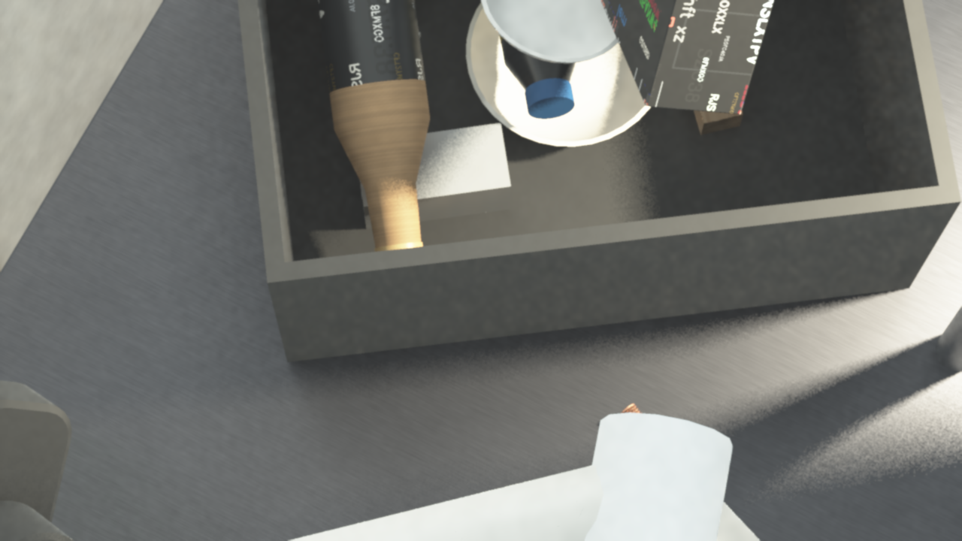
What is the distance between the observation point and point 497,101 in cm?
158.2

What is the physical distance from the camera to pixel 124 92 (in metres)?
1.604

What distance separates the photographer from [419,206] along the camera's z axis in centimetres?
154.7

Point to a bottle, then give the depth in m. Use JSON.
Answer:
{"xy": [379, 107], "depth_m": 1.491}

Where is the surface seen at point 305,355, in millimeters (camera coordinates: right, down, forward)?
(-110, 54, 1541)

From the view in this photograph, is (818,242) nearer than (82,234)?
Yes

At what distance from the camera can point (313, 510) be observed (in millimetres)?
1522

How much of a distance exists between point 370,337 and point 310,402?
0.200ft

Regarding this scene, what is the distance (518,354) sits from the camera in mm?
1553

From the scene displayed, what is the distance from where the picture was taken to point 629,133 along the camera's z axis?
1595mm

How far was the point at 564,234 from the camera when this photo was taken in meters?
1.398

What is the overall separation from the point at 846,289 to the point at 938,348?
2.69 inches

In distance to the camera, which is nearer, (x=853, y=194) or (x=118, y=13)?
(x=853, y=194)

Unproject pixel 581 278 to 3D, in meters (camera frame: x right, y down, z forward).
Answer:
(0.060, 0.005, 1.457)

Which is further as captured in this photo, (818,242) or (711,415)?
(711,415)

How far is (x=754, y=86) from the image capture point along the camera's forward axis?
5.269ft

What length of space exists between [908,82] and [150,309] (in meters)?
0.495

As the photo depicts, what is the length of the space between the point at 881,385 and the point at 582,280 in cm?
22.2
